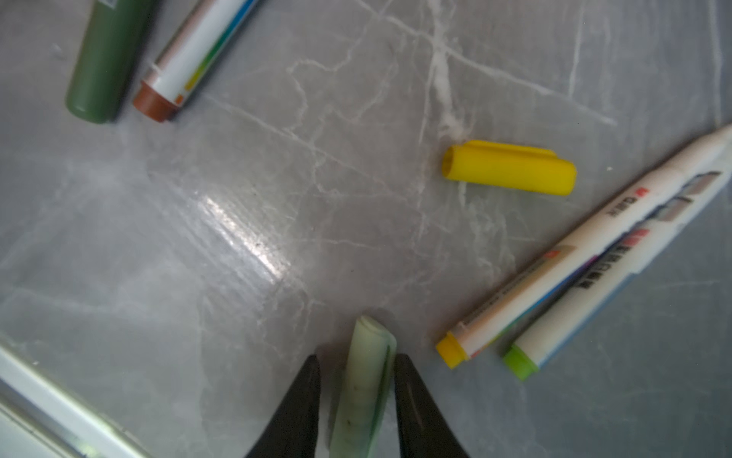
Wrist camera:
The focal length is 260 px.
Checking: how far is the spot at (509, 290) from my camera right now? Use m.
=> Its depth is about 0.093 metres.
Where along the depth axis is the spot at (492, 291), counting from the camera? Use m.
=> Roughly 0.098 metres.
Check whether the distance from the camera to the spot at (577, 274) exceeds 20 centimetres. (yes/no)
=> No.
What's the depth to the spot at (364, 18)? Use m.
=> Depth: 0.085 metres.
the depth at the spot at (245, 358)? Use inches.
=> Somewhere near 3.7 inches.
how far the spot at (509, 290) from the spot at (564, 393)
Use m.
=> Estimated: 0.054 metres.
